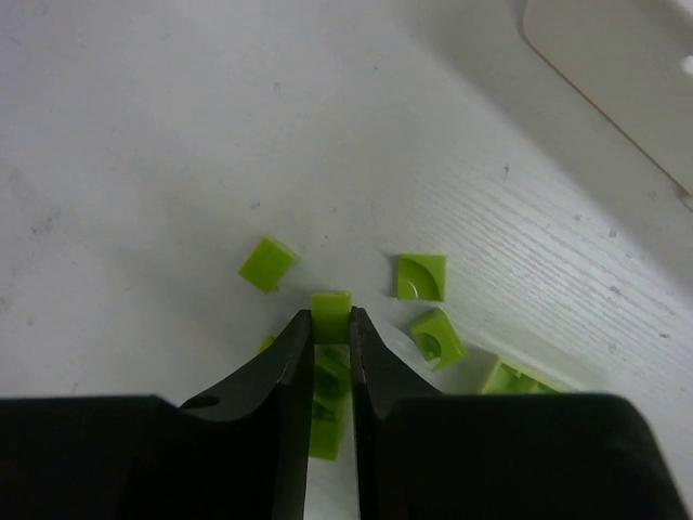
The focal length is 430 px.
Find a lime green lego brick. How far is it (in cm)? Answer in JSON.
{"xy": [436, 338], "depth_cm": 14.1}
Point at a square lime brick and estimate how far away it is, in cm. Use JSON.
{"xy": [506, 378], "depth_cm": 13.5}
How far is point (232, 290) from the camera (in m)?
0.159
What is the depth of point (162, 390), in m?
0.161
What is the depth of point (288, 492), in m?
0.079
